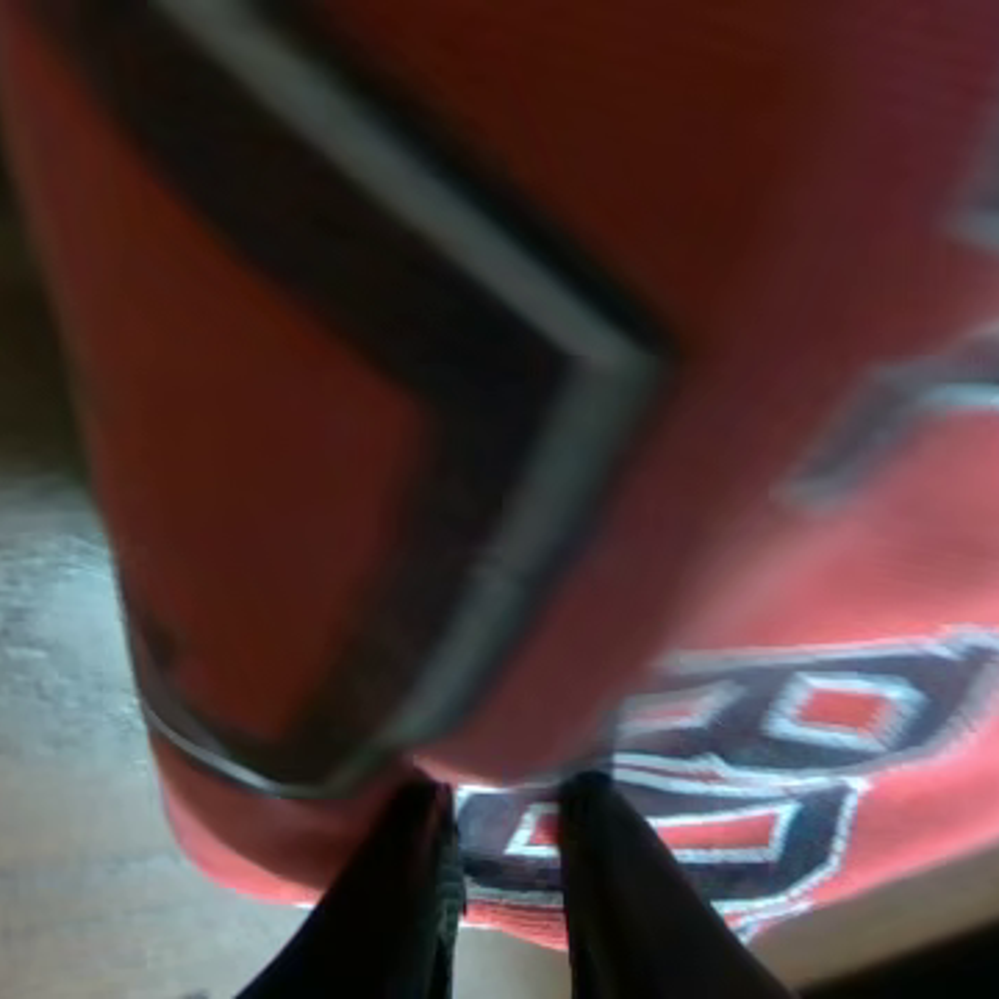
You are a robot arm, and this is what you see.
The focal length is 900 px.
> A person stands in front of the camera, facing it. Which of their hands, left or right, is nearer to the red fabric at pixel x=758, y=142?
left
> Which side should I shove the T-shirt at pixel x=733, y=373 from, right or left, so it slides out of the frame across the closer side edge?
left
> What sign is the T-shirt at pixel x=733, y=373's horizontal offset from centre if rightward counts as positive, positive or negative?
positive
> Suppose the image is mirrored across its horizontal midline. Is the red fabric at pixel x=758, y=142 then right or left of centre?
right
